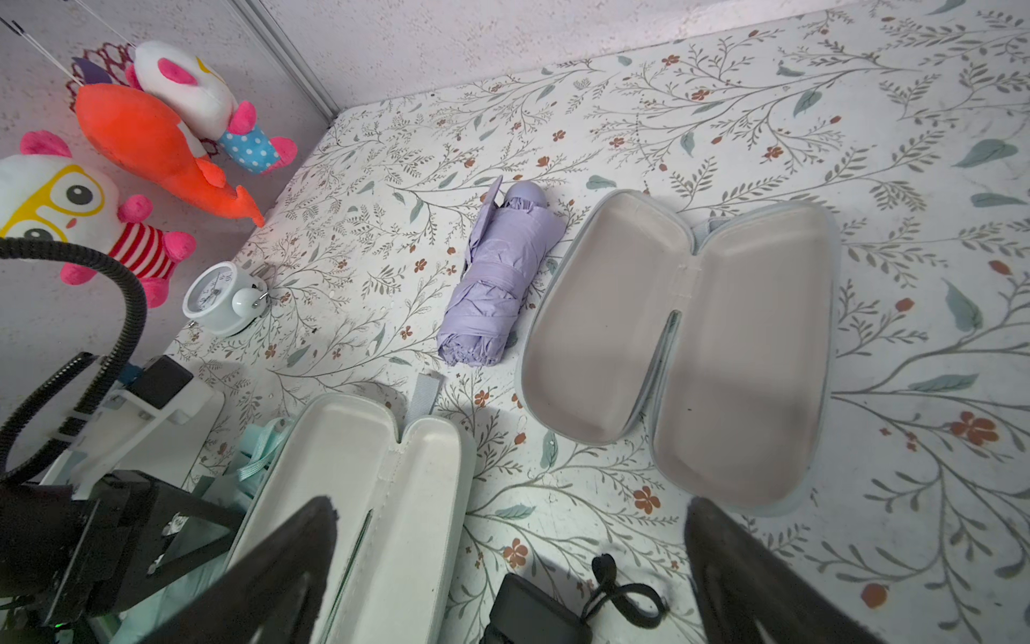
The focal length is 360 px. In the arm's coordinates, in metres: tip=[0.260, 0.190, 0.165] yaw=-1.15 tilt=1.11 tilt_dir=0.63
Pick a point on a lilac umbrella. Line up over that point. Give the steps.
Lilac umbrella: at (516, 231)
Going straight down, the gripper lands at: (611, 554)
Offset right in the image ≈ -0.039 m
Offset up in the image ≈ 0.219 m
Image right, in the arm's axes = (cos(yaw), sin(yaw)) = (cos(-1.15), sin(-1.15)) = (0.408, -0.913)
Image up, in the arm's axes = (-sin(yaw), cos(yaw)) = (0.913, 0.408)
Move = offset right × image right + offset up × image up = -0.039 × (0.408, -0.913) + 0.219 × (0.913, 0.408) = (0.184, 0.125) m
New position = tip + move = (0.260, 0.190) + (0.184, 0.125) = (0.444, 0.315) m
Distance to move = √(0.184² + 0.125²) = 0.222 m
Lined up already (within 0.02 m)? 0.222 ≥ 0.02, so no
